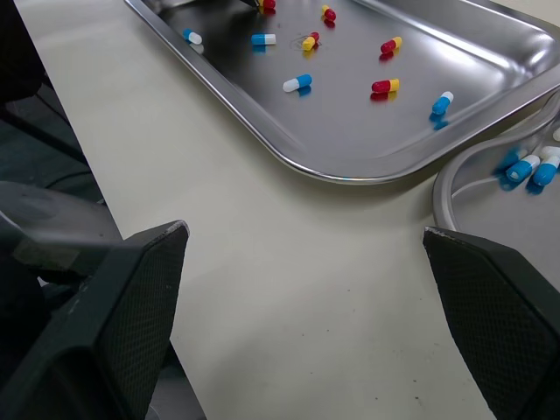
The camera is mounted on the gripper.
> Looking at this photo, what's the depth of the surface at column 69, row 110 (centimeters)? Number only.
23.2
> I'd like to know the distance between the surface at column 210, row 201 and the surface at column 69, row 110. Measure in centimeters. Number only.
14.0
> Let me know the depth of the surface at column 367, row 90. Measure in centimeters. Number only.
22.6
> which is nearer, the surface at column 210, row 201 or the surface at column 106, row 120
surface at column 210, row 201
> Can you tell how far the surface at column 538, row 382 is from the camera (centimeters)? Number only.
5.9
